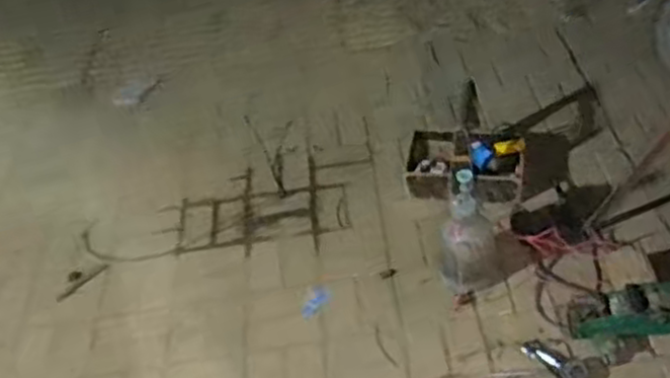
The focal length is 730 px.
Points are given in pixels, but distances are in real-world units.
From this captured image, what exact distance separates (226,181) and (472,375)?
39.17 inches

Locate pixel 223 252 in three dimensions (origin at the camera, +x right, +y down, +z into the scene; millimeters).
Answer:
(-301, 177, 2052)

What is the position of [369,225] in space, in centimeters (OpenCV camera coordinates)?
(10.0, 10.2, 204.7)

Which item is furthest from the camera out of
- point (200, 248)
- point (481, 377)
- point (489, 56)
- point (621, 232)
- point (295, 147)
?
point (489, 56)

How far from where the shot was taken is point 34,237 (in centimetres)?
229.7

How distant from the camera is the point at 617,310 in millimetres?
1559

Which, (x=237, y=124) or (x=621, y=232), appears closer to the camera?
(x=621, y=232)

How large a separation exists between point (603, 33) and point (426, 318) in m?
1.233

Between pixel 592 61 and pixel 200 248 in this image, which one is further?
pixel 592 61

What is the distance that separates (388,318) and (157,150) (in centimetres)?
108.4

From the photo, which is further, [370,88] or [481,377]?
[370,88]

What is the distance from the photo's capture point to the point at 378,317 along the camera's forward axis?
5.973 ft

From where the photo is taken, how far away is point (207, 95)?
2.745 metres

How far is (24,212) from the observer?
238.8 centimetres

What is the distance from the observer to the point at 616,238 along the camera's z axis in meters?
1.883

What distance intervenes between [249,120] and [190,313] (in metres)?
0.825

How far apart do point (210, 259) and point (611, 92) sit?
1320mm

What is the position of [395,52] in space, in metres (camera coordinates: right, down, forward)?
(0.218, -0.481, 2.636)

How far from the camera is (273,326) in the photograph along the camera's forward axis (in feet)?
6.012

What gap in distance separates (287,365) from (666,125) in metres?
1.246

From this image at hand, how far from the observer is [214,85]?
278.9cm

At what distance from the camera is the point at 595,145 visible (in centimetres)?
209.0

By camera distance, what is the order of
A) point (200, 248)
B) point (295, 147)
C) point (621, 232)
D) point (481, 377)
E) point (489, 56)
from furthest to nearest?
1. point (489, 56)
2. point (295, 147)
3. point (200, 248)
4. point (621, 232)
5. point (481, 377)
